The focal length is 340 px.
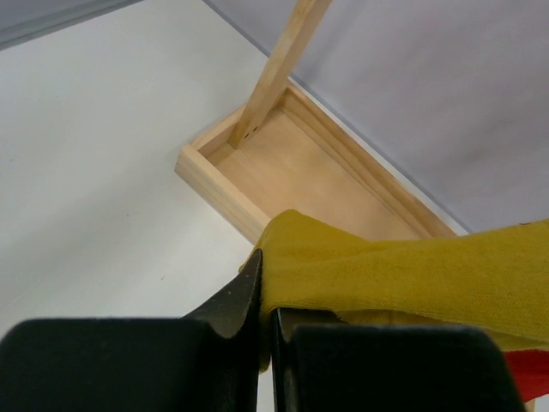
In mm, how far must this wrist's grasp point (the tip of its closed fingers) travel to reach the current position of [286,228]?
16

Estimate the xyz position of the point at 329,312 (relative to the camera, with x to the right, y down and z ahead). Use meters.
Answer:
(0.014, 0.025, 0.083)

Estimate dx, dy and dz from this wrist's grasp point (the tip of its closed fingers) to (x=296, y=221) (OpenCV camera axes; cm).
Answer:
(1.4, -1.4, 1.0)

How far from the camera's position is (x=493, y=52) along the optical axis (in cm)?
46.4

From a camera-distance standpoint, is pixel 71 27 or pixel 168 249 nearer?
pixel 168 249

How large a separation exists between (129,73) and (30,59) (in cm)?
11.8

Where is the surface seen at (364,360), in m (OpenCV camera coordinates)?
(0.008, 0.014, 0.032)

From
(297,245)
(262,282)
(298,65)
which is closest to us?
(262,282)

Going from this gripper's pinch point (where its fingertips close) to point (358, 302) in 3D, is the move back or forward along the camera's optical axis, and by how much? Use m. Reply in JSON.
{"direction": "back", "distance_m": 0.059}

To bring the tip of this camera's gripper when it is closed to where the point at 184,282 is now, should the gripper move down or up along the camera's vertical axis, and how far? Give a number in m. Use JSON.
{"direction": "down", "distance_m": 0.065}

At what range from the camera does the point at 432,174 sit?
635mm

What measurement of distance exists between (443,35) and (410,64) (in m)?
0.06

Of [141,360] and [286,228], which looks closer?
[141,360]

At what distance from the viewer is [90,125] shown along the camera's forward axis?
1.395 ft

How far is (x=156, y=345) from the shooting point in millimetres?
32

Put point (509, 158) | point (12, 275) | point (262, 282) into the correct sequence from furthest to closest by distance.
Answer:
1. point (509, 158)
2. point (12, 275)
3. point (262, 282)

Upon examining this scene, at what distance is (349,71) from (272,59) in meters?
0.28

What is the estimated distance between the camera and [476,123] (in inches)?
21.01

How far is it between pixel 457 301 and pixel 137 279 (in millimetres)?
350

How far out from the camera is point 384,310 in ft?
0.30

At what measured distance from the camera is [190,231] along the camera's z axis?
41.7cm

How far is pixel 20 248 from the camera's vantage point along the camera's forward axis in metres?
0.34

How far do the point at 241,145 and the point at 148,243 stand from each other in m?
0.20

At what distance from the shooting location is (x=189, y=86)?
518 mm

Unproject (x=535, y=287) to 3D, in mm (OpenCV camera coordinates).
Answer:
(64, 19, 81)

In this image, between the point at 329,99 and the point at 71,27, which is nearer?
the point at 71,27

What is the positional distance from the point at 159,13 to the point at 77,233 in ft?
1.34
